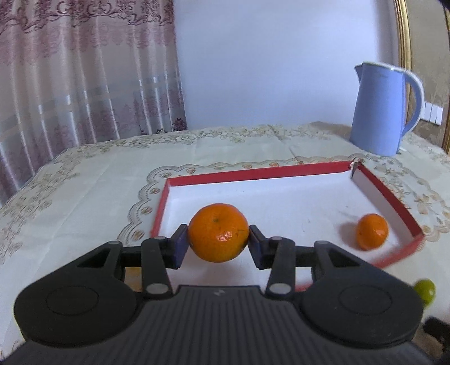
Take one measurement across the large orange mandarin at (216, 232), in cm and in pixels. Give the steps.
True size: about 3.9 cm
Edges: (187, 230), (249, 235)
Size in pixels = sqrt((249 - 187)^2 + (235 - 230)^2) = 62 px
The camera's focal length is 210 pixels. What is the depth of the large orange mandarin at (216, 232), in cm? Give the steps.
Depth = focal length * true size / size in pixels = 210 * 3.9 / 62 = 13.2 cm
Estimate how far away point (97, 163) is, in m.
0.444
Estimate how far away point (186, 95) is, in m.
1.216
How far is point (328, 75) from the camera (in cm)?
87.4
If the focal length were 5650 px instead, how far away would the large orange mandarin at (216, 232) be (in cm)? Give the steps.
Depth = focal length * true size / size in pixels = 5650 * 3.9 / 62 = 355.4 cm
